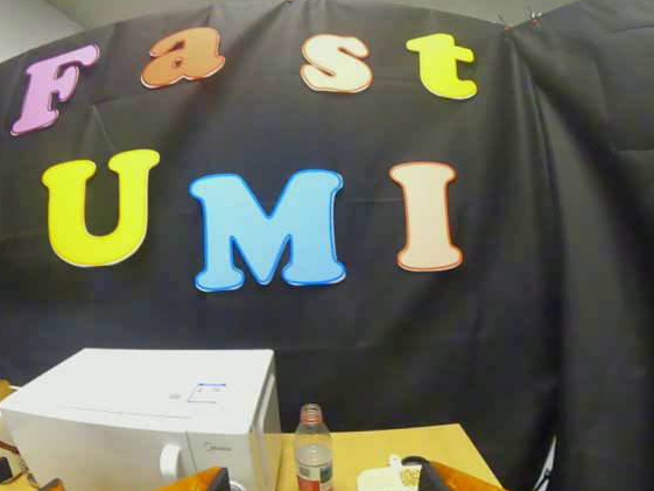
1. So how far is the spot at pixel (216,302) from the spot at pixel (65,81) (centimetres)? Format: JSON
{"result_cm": 88.6}
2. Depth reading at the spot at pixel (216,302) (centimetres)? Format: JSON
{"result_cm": 81.5}
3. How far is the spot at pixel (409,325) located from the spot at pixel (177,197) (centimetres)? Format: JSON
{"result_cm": 64.1}
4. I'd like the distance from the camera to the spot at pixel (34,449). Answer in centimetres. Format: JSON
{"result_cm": 34.6}
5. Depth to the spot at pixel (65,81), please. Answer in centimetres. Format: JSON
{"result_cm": 79.2}
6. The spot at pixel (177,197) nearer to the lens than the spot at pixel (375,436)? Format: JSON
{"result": false}
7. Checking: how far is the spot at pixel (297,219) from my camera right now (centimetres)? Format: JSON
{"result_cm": 84.3}
